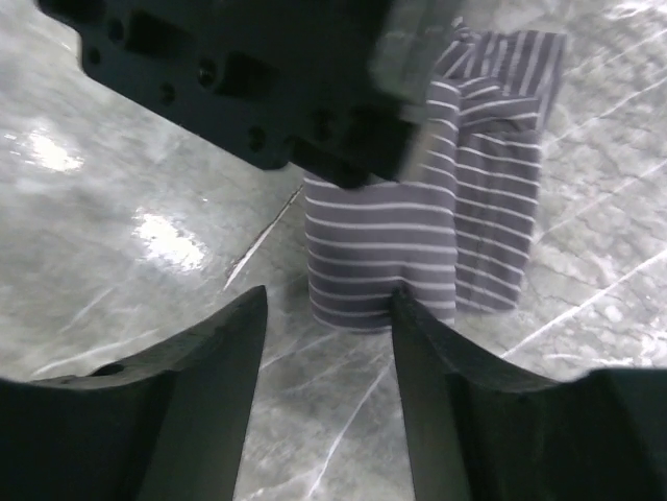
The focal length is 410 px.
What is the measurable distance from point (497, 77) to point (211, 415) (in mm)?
157

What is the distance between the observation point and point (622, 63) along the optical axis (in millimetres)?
180

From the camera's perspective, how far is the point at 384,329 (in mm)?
163

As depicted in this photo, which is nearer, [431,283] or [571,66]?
[431,283]

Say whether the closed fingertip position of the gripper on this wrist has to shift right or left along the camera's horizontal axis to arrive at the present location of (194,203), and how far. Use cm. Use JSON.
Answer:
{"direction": "left", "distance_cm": 5.5}

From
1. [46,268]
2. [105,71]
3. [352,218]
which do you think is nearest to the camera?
[105,71]

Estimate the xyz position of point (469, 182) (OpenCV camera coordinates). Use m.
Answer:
(0.052, -0.027, 0.167)

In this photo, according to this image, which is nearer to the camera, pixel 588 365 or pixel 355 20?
pixel 355 20

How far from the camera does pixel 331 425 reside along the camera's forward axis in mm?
185

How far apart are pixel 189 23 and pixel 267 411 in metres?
0.16

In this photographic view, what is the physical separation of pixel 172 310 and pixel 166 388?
0.11 meters

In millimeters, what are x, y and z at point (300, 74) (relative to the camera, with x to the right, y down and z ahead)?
(-5, -21, 50)

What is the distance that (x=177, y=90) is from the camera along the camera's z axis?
0.07m

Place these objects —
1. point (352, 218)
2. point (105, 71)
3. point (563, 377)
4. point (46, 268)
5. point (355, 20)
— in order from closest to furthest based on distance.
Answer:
point (355, 20) → point (105, 71) → point (352, 218) → point (46, 268) → point (563, 377)

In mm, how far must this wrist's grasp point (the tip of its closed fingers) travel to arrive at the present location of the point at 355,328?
19

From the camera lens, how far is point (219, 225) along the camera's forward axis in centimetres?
16.9

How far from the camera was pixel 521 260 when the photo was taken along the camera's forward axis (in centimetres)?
16.9

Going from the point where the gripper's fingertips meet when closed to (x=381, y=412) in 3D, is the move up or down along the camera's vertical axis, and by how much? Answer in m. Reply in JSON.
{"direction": "down", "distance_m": 0.057}

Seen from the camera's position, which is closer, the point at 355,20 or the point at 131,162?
the point at 355,20

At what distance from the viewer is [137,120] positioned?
16.1cm

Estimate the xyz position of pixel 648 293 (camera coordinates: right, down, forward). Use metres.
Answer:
(0.148, 0.022, 0.195)

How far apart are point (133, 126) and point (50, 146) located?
3.3 centimetres

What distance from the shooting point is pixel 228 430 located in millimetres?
102

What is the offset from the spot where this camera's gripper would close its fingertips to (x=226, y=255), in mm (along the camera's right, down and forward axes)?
(-43, -16, 22)

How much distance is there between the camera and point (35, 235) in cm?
16.2

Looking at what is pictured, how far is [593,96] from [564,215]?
0.177 ft
